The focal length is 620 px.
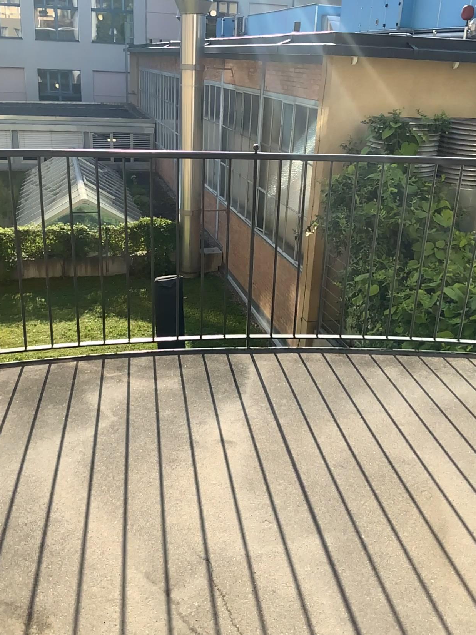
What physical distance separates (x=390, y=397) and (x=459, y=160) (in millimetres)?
1226

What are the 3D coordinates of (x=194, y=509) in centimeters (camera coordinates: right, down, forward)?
(-15, 65, 211)

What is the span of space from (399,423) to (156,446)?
1.04 m

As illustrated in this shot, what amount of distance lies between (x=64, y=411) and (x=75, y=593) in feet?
3.19

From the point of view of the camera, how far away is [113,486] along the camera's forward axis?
7.23 ft

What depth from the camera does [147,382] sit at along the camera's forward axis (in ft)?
9.58

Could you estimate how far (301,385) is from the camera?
9.72 ft

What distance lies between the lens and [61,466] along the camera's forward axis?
89.9 inches

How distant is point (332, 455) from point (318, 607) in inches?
29.2

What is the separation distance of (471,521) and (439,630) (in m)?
0.51

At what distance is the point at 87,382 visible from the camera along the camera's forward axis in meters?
2.87

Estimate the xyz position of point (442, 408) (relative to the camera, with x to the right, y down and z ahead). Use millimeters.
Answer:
(918, 410, 2786)

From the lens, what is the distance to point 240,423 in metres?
2.63

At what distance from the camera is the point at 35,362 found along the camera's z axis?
3.02m

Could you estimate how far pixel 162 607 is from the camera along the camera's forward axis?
174 centimetres

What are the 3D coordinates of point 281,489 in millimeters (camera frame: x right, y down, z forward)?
(154, 619, 2237)

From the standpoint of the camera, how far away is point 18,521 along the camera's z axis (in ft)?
6.63

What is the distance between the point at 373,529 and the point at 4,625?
116cm
